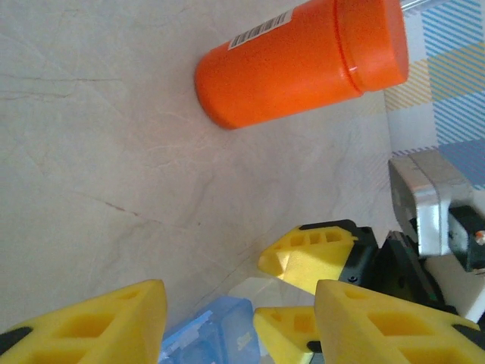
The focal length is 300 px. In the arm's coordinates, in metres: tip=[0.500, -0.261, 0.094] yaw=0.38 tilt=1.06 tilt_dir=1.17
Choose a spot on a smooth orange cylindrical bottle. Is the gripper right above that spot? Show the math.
Smooth orange cylindrical bottle: at (303, 61)
Spot straight below the gripper: (120, 281)
Error right in the image ≈ 0.040 m
Error up in the image ≈ 0.099 m
Image right, in the arm's axes = (cos(yaw), sin(yaw)) = (cos(0.38), sin(0.38)) = (0.929, 0.371)
Image up, in the arm's axes = (-sin(yaw), cos(yaw)) = (-0.371, 0.929)
Move = error right × image right + error up × image up = 0.040 × (0.929, 0.371) + 0.099 × (-0.371, 0.929) = (0.000, 0.107) m
Target = tip + move = (0.500, -0.261) + (0.000, 0.107) = (0.500, -0.154) m
Length of the move = √(0.000² + 0.107²) = 0.107 m
Lined up (within 0.02 m)? 0.107 ≥ 0.02, so no
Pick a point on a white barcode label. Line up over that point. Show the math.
White barcode label: at (261, 31)
Spot straight below the gripper: (120, 281)
Error right in the image ≈ 0.036 m
Error up in the image ≈ 0.123 m
Image right, in the arm's axes = (cos(yaw), sin(yaw)) = (cos(0.38), sin(0.38)) = (0.929, 0.371)
Image up, in the arm's axes = (-sin(yaw), cos(yaw)) = (-0.371, 0.929)
Move = error right × image right + error up × image up = 0.036 × (0.929, 0.371) + 0.123 × (-0.371, 0.929) = (-0.012, 0.128) m
Target = tip + move = (0.500, -0.261) + (-0.012, 0.128) = (0.488, -0.133) m
Length of the move = √((-0.012)² + 0.128²) = 0.129 m
Lined up before the move (within 0.02 m)? 0.129 ≥ 0.02, so no
